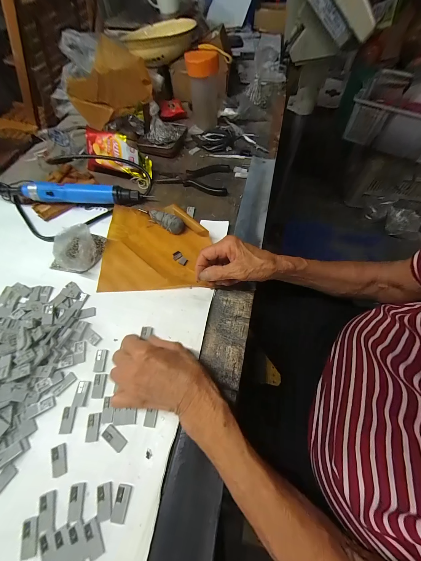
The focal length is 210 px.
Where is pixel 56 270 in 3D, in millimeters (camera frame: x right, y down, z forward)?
(-260, -17, 362)

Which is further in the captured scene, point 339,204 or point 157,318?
point 339,204

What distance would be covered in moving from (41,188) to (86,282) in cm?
22.0

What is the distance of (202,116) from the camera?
0.60 meters

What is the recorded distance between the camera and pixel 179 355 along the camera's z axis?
226mm

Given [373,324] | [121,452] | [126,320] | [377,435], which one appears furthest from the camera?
[126,320]

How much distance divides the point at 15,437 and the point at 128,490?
14.4 centimetres

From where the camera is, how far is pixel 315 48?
18.60 inches

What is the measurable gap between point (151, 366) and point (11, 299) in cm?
28.5

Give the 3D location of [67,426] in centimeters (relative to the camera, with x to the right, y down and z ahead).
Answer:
(-16.8, 17.1, 25.0)

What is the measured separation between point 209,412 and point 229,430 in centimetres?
2.3

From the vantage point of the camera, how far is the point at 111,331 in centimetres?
30.6

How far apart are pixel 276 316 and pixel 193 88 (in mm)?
585

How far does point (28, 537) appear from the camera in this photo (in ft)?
0.68

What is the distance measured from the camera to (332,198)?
1.35 meters

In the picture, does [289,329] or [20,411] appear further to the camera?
[289,329]

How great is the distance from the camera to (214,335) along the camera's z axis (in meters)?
0.30

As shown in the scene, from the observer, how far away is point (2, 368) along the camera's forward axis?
267 mm

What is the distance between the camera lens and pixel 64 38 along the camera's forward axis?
1.925 feet

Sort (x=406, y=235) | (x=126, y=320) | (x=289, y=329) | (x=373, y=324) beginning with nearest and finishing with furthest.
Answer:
(x=373, y=324), (x=126, y=320), (x=289, y=329), (x=406, y=235)

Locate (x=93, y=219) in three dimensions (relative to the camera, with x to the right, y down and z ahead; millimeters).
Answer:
(-231, -121, 422)

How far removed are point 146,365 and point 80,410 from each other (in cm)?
13.0

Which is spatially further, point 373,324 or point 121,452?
point 373,324
